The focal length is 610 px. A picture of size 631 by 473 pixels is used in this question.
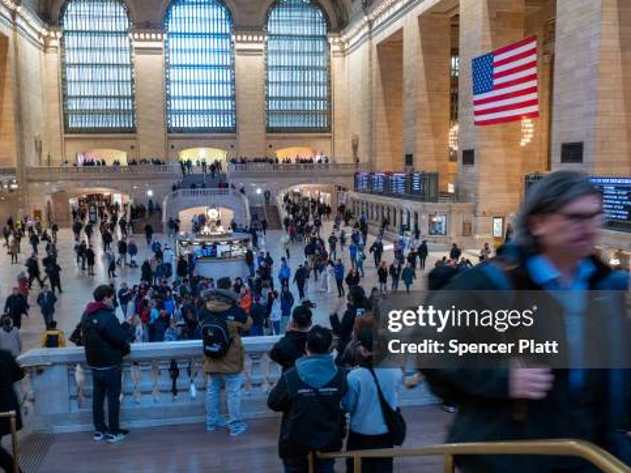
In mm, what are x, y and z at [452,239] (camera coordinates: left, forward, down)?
(-5194, 23292, 125)

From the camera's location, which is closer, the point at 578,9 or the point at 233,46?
the point at 578,9

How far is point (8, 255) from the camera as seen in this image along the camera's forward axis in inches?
919

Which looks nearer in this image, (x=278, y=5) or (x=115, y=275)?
(x=115, y=275)

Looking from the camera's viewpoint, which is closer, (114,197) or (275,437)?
(275,437)

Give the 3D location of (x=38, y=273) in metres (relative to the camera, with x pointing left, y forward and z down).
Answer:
(7.59, 16.55, 1.02)

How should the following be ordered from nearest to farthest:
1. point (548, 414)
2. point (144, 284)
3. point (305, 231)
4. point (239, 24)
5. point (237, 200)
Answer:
1. point (548, 414)
2. point (144, 284)
3. point (305, 231)
4. point (237, 200)
5. point (239, 24)

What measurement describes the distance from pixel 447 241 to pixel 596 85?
8562mm

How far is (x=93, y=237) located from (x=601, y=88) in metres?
22.7

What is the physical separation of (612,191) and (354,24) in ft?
101

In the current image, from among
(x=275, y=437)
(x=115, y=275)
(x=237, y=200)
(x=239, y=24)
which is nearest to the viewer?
(x=275, y=437)

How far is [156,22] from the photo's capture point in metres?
42.7

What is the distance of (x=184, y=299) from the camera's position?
10.5 m

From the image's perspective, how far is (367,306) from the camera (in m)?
6.93

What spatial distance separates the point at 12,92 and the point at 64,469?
33.1 meters

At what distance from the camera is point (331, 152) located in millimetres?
47369

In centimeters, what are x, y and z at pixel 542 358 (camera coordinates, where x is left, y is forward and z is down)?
(-57, 153, 30)

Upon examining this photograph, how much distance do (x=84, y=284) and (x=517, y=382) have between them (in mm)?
17827

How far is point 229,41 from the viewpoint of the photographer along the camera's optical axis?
45.0 m

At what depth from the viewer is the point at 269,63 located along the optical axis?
4576 centimetres

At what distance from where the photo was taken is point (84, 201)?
42.7 m

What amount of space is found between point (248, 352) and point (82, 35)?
43.3 meters

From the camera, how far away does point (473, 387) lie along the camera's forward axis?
1.48m
